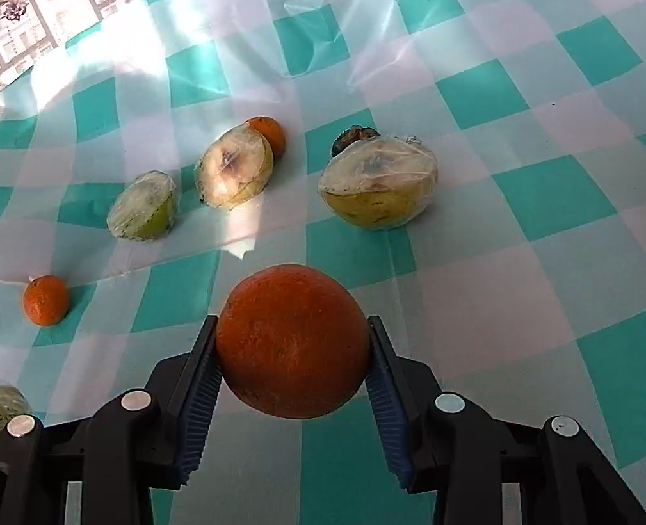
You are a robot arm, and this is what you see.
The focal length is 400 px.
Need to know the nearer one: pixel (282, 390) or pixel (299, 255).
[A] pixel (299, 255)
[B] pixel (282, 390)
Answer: [B] pixel (282, 390)
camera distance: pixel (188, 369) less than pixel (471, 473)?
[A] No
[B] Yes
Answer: [A] No
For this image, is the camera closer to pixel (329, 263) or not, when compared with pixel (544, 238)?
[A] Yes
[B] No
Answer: [B] No
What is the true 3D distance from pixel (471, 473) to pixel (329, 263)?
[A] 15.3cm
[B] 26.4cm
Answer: [A] 15.3cm
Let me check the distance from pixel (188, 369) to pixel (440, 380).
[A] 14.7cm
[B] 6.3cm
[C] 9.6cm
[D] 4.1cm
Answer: [C] 9.6cm
